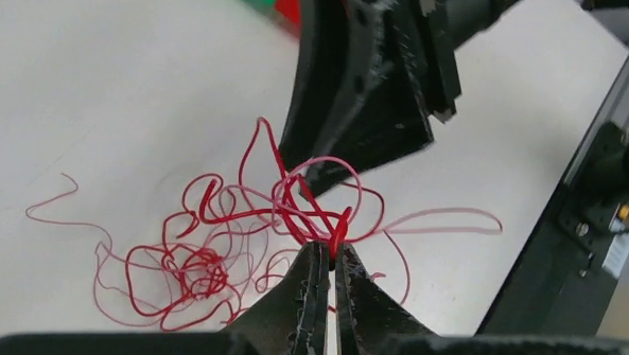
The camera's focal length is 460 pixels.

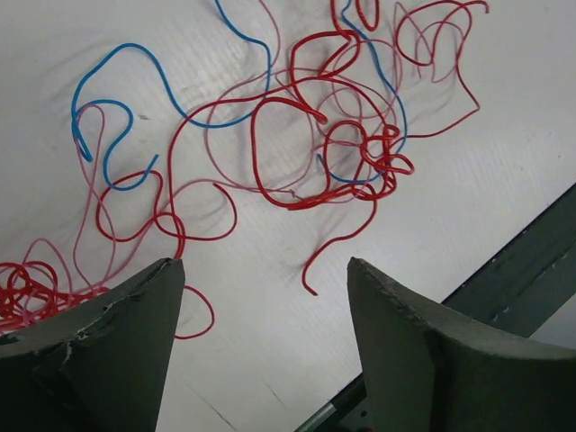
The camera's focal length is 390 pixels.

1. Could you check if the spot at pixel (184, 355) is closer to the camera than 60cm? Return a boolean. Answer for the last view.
True
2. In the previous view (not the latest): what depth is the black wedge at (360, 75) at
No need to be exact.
22cm
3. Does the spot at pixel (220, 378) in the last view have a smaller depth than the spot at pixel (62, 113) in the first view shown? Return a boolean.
True
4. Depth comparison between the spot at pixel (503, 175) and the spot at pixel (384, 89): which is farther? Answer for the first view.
The spot at pixel (503, 175)
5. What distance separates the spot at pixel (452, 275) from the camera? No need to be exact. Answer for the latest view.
35cm
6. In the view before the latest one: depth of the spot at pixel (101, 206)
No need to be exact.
44cm
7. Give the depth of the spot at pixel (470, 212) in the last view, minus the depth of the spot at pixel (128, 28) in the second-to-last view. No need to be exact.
-16cm
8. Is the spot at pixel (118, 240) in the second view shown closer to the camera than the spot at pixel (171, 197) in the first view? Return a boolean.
True
